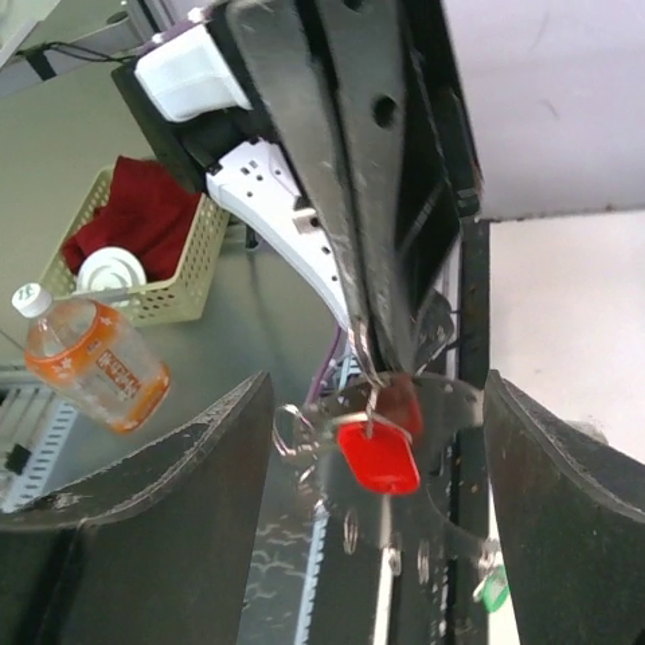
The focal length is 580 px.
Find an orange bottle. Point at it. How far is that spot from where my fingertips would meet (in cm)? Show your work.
Where the fingertips would meet: at (376, 388), depth ≈ 14.9 cm
Orange bottle: at (90, 356), depth ≈ 57.9 cm
Ahead = object depth - fingertip depth = 57.9 - 14.9 = 43.0 cm
Right of the fingertips ≈ -29.2 cm
Down from the fingertips ≈ 1.7 cm
Total distance = √(ahead² + right² + down²) = √(43.0² + (-29.2)² + 1.7²) = 52.0 cm
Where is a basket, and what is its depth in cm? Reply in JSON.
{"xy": [165, 301], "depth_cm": 73.4}
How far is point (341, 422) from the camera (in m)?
0.184
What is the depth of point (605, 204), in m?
0.789
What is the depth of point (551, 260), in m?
0.701
